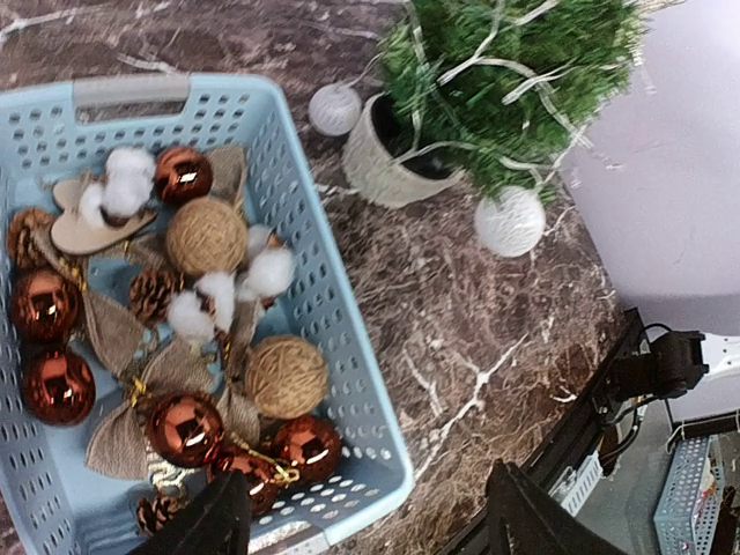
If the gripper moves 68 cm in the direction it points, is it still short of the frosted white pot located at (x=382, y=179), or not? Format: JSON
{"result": false}
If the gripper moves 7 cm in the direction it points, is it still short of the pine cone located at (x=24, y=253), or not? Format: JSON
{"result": true}
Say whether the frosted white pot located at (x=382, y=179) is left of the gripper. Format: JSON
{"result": false}
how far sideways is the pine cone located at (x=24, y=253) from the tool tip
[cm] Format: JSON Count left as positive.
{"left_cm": 21}
